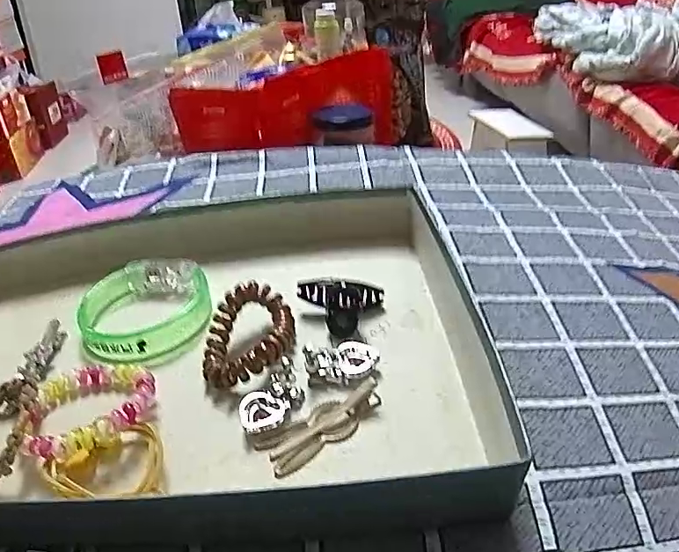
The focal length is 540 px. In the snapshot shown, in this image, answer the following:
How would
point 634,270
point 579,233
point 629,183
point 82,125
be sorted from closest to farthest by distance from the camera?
point 634,270, point 579,233, point 629,183, point 82,125

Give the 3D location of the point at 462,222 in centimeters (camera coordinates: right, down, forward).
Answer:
(8.3, -3.9, 36.5)

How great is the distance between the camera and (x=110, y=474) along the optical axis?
0.20 metres

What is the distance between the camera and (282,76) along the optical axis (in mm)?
743

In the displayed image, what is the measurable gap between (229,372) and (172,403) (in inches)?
1.18

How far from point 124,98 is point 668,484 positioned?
37.94 inches

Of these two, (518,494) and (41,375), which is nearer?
(518,494)

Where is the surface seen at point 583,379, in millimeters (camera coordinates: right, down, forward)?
(117, 43, 236)

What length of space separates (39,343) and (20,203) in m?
0.27

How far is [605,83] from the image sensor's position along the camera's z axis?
4.361 feet

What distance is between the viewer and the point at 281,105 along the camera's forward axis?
747mm

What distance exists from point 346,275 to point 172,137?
640 millimetres

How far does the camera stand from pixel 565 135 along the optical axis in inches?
64.07

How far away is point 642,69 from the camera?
1205mm

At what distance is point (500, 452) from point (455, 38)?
8.569 feet

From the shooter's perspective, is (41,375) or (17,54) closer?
(41,375)

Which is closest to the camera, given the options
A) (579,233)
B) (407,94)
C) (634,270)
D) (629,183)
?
(634,270)

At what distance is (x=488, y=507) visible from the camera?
16.8 cm

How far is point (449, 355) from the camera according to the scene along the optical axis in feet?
0.82

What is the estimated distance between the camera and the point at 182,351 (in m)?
0.26

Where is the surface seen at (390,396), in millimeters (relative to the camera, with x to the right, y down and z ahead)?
(22, 51, 228)

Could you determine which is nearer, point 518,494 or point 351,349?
point 518,494

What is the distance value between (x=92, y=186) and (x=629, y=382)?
457 mm
